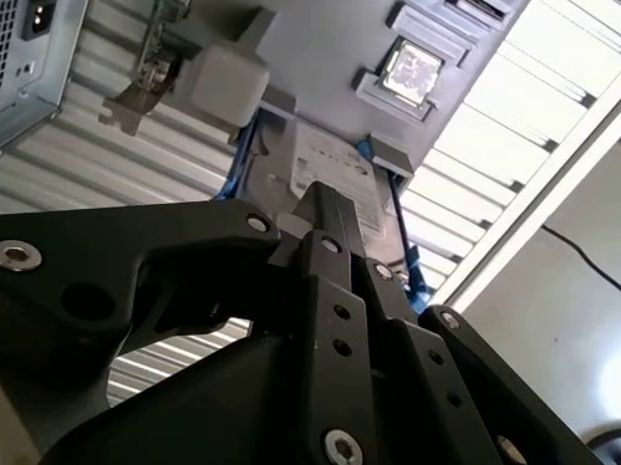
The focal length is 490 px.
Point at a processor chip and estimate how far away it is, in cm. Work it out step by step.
Position in the image: (411, 73)
Edges: (389, 62), (435, 86)
Apparent size = √((435 − 389)² + (86 − 62)²) = 52 px
Actual size ≈ 3.6 cm
Distance = focal length × actual size / apparent size = 490 × 3.6 / 52 = 33.9 cm
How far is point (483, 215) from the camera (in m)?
0.404
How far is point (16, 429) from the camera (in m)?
0.062
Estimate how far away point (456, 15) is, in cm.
31.6
